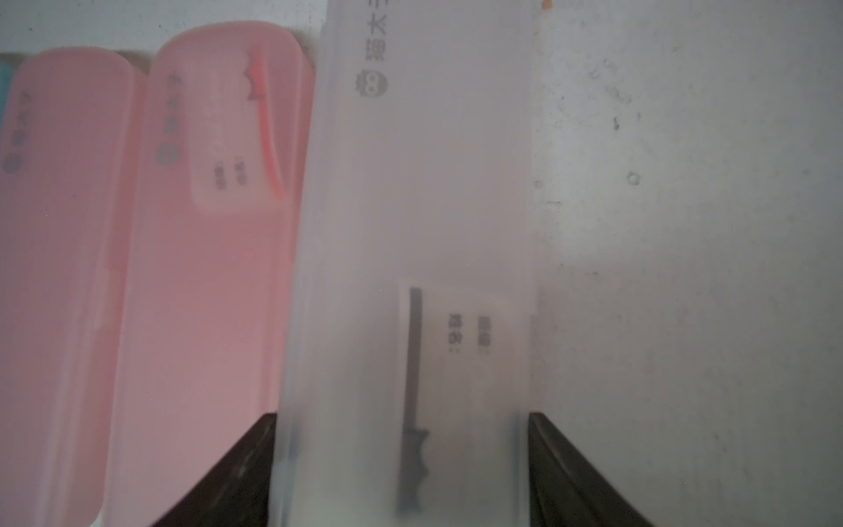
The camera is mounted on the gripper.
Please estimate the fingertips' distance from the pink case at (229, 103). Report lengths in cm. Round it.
15 cm
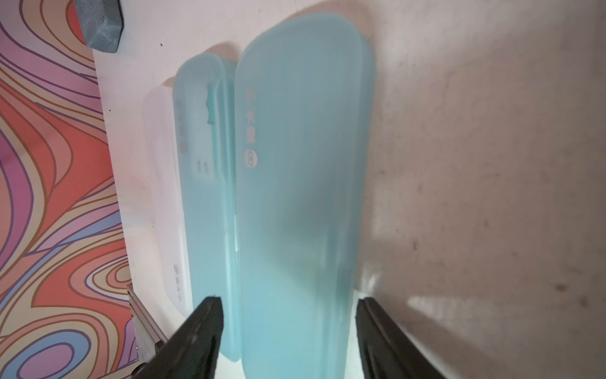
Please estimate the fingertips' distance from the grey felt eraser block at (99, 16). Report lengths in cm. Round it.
38 cm
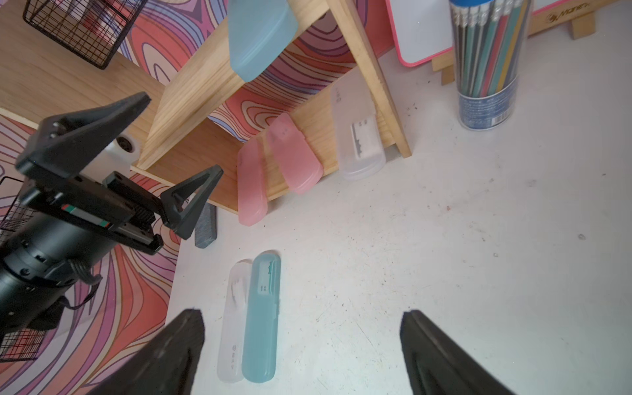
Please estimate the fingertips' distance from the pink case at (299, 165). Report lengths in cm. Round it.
36 cm
